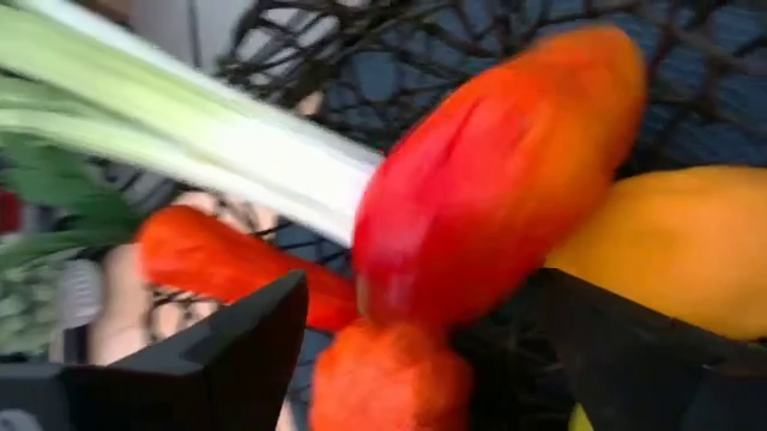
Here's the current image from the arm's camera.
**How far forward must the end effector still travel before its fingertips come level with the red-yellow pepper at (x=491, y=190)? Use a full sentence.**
Ignoring sideways offset, the red-yellow pepper at (x=491, y=190) is ahead of the fingertips along the gripper's axis by 1.4 cm.

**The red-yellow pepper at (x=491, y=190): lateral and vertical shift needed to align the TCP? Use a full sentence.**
The gripper is lined up with the red-yellow pepper at (x=491, y=190) once it moves 2.1 cm right and 2.3 cm up.

